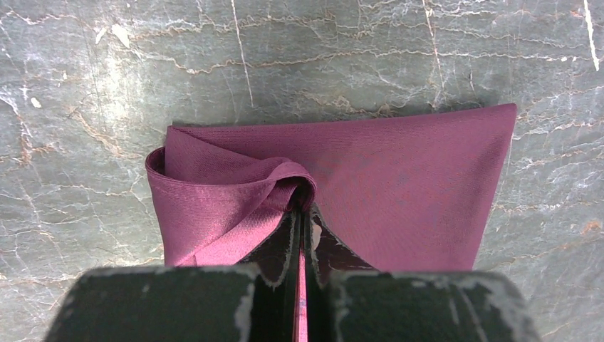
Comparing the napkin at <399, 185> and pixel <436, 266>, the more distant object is pixel <436, 266>.
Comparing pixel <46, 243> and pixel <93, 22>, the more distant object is pixel <46, 243>.
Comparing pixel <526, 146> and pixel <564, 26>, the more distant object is pixel <526, 146>.
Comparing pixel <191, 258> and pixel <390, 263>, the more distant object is pixel <390, 263>.
